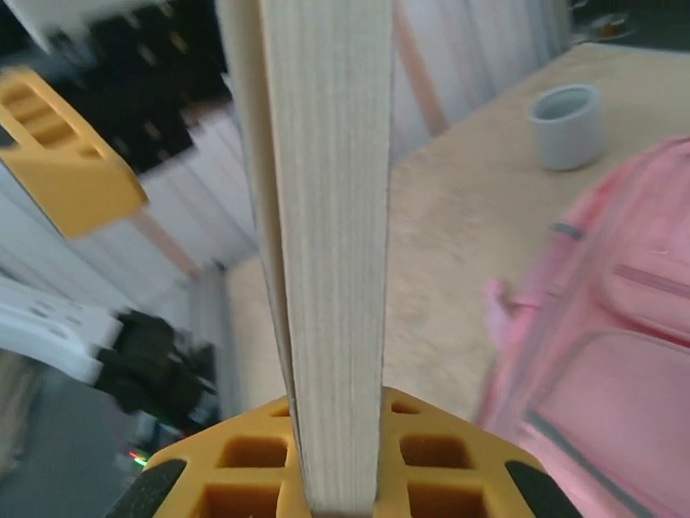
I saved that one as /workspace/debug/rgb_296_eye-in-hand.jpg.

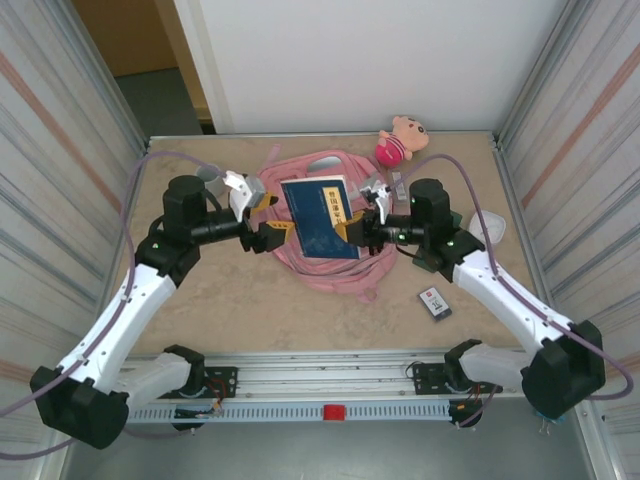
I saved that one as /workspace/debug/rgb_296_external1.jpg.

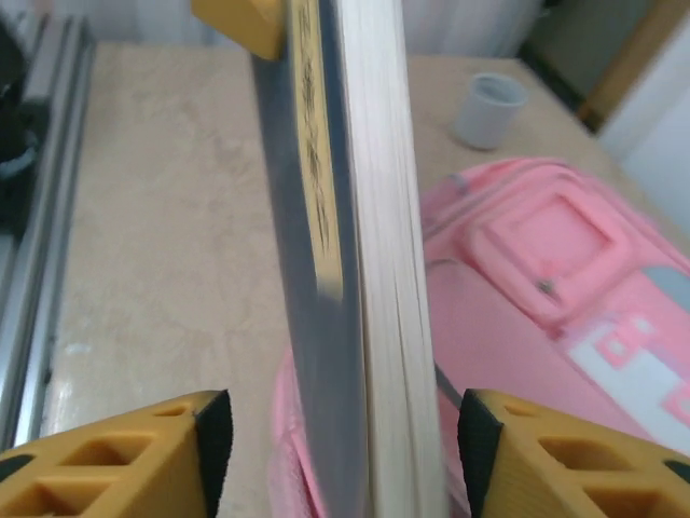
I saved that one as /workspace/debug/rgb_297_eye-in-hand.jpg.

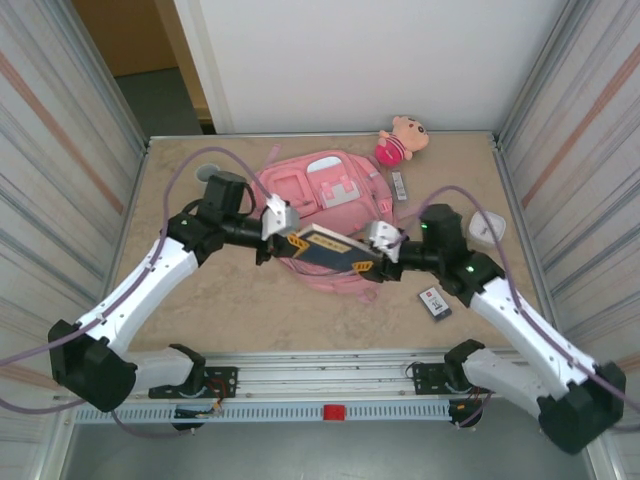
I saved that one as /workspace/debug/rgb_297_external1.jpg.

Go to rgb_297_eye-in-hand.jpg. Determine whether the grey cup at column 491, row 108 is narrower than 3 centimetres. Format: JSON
{"estimate": false}
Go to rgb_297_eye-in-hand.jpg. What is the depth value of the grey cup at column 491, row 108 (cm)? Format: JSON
{"estimate_cm": 52.0}
